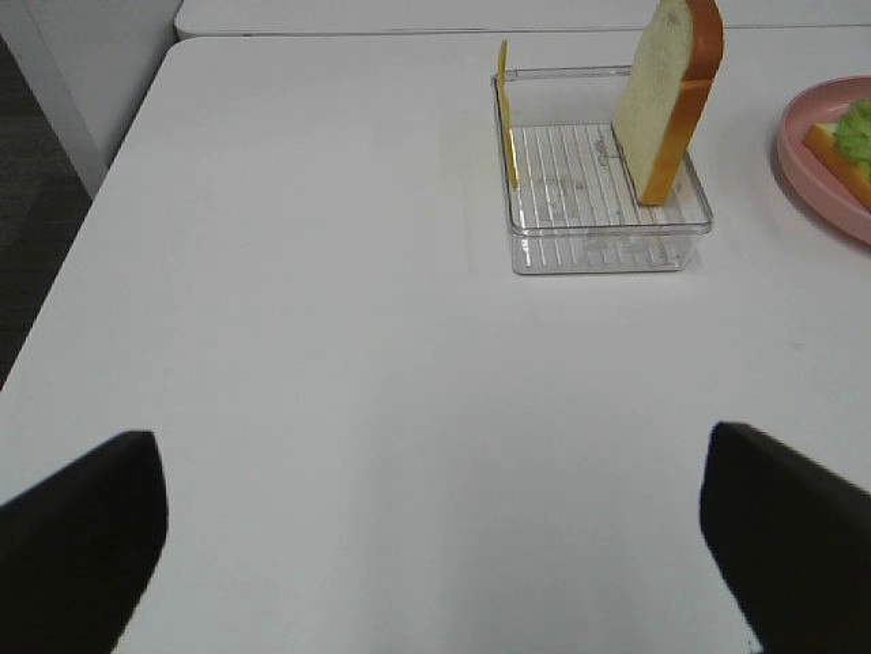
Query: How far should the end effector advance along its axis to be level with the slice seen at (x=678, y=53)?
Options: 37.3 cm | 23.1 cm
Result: 37.3 cm
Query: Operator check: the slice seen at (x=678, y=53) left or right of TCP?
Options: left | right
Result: right
